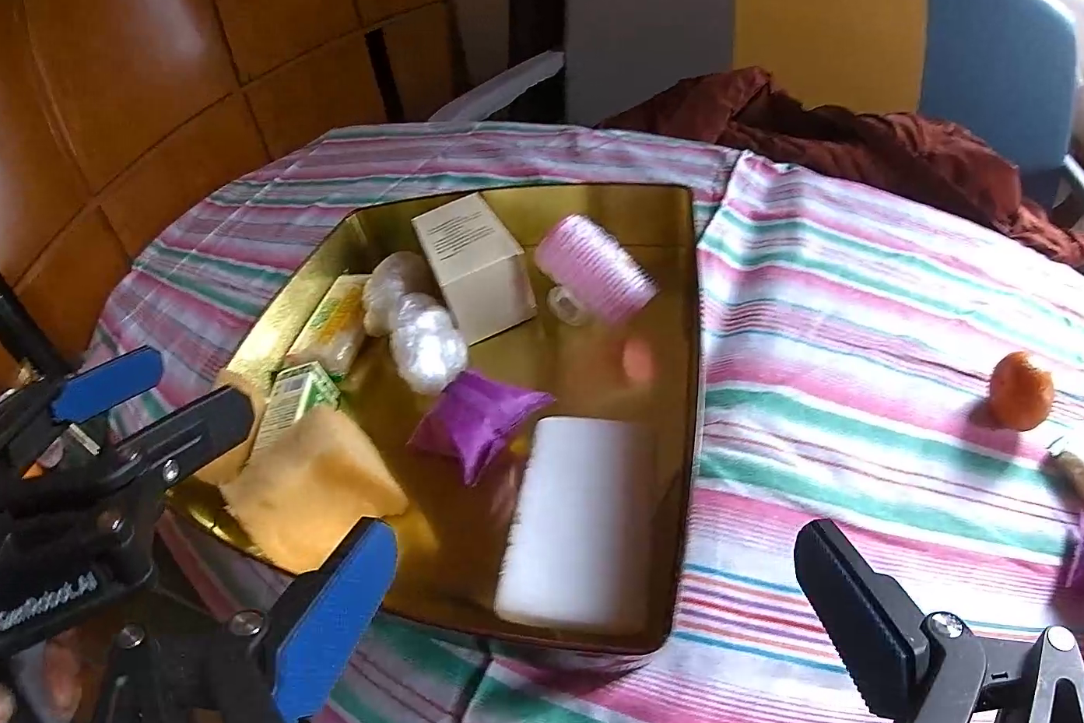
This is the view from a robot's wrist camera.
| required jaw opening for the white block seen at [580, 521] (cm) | 5.6 |
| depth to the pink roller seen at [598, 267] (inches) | 9.8 |
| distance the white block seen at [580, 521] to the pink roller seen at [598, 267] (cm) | 13.2 |
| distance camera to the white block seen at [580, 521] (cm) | 18.7 |
